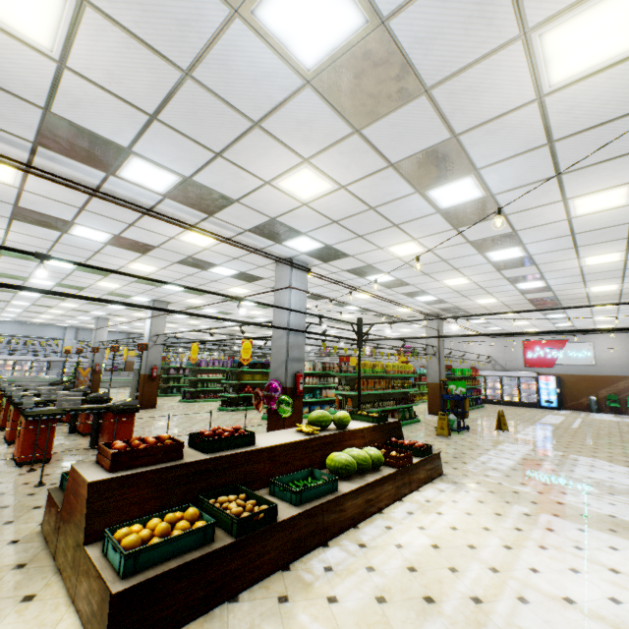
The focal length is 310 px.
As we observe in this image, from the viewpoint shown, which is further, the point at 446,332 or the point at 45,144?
the point at 446,332

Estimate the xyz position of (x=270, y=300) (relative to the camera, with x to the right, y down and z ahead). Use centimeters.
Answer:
(-196, -64, 1409)

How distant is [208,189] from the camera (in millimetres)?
5367

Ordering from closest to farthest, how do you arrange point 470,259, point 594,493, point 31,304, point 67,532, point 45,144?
1. point 67,532
2. point 45,144
3. point 594,493
4. point 470,259
5. point 31,304

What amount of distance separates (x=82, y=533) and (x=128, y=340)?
1297 inches

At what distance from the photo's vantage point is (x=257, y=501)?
3.49 meters

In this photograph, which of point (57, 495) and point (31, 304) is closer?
point (57, 495)

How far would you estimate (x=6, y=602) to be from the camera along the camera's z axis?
267cm

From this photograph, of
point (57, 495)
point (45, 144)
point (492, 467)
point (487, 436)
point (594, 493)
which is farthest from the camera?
point (487, 436)

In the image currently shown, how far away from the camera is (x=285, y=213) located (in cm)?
614

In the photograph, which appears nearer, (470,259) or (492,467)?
(492,467)

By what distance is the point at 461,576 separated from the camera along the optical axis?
3223mm

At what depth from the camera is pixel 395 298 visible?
508 inches

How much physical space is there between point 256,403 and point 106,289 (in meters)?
9.24

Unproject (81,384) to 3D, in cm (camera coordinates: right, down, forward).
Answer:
(-1430, 430, 1927)

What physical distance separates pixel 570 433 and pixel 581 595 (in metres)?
11.1

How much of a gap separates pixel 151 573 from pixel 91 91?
4757 mm

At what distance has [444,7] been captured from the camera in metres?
2.59

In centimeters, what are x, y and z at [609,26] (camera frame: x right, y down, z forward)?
(252, -246, 268)

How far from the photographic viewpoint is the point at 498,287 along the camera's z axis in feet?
35.5

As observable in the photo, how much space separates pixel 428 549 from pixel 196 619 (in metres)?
2.58

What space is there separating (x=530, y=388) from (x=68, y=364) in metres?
35.7

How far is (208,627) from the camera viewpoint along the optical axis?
2492mm
